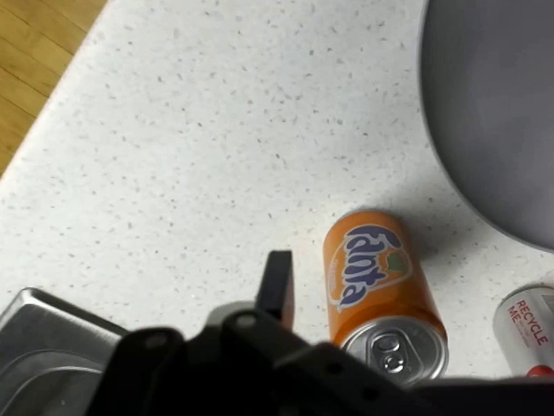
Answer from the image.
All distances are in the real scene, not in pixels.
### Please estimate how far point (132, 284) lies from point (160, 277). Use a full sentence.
The distance separating point (132, 284) and point (160, 277) is roughly 0.020 m.

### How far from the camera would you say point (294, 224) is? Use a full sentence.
The distance between the lens and point (294, 224) is 0.323 m.

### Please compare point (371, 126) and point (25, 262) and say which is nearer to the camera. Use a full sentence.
In this photo, of point (371, 126) and point (25, 262), the one closer to the camera is point (371, 126).

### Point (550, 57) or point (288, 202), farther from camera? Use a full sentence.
Of point (550, 57) and point (288, 202), the one sitting further away is point (288, 202).

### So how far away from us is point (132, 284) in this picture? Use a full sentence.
From where the picture was taken, point (132, 284) is about 0.348 m away.

